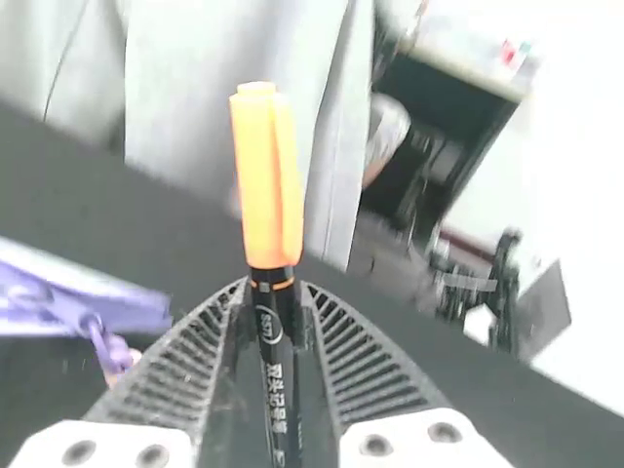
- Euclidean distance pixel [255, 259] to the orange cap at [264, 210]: 0.6 inches
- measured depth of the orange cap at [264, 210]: 4.3 inches
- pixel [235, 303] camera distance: 4.4 inches
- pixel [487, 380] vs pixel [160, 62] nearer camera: Pixel [487, 380]
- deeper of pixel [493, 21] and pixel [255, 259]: Pixel [493, 21]
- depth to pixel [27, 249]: 14.9 inches
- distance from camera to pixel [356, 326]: 4.1 inches
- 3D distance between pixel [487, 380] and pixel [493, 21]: 50.0 inches
